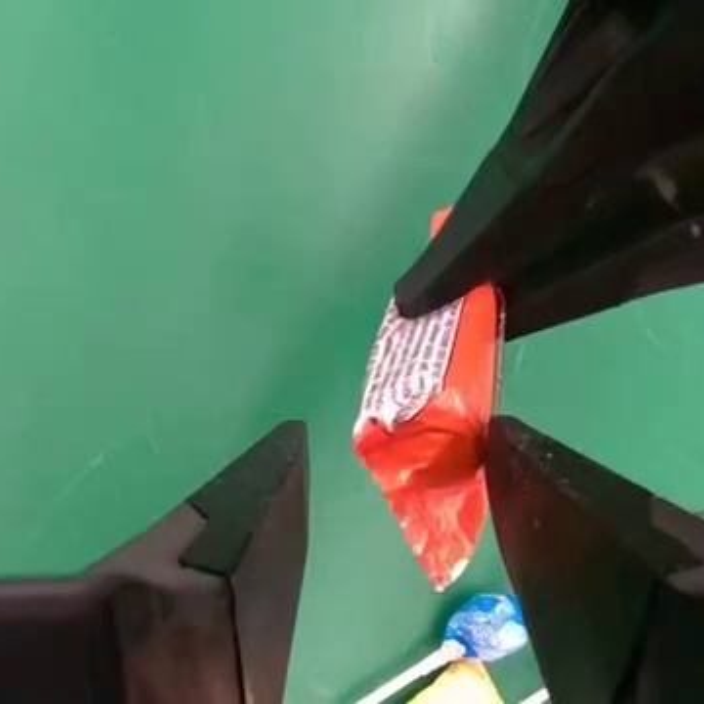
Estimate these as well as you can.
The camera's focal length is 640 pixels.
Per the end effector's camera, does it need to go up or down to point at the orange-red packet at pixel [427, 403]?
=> Up.
